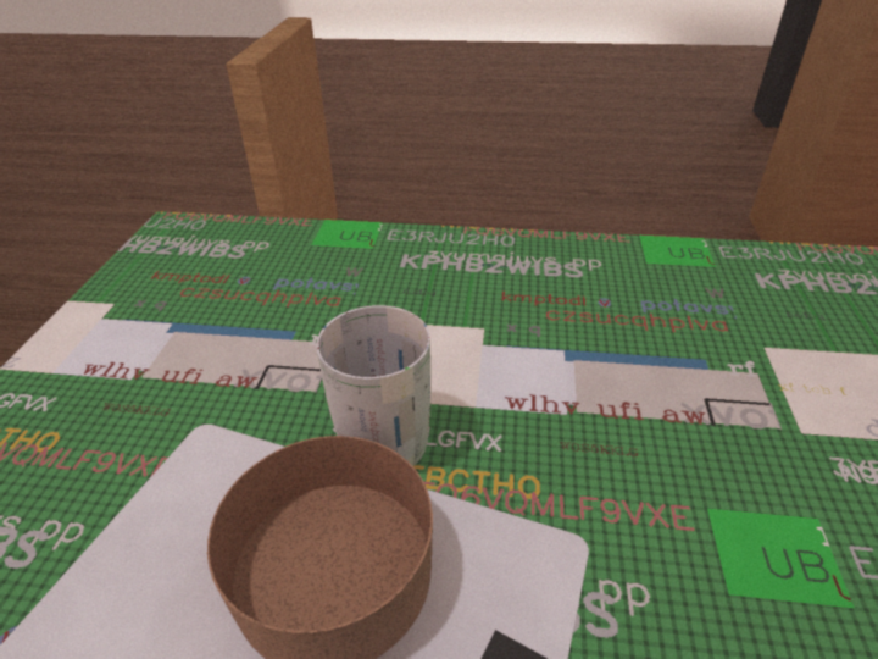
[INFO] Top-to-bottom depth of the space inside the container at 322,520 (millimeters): 45
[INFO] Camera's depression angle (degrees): 39
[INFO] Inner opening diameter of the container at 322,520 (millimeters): 115
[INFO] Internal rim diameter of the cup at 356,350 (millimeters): 66
